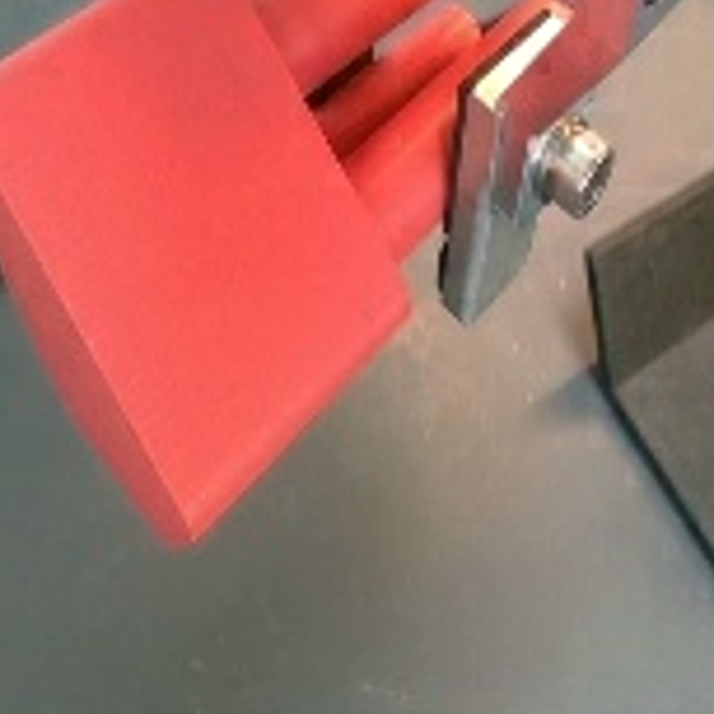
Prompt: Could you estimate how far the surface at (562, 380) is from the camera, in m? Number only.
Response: 0.277

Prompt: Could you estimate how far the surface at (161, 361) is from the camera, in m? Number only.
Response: 0.098

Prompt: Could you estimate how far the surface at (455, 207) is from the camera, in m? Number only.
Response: 0.130

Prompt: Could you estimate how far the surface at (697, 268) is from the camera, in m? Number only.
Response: 0.275

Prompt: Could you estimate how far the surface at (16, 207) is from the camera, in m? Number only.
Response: 0.095

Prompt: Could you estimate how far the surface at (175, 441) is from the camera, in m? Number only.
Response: 0.098

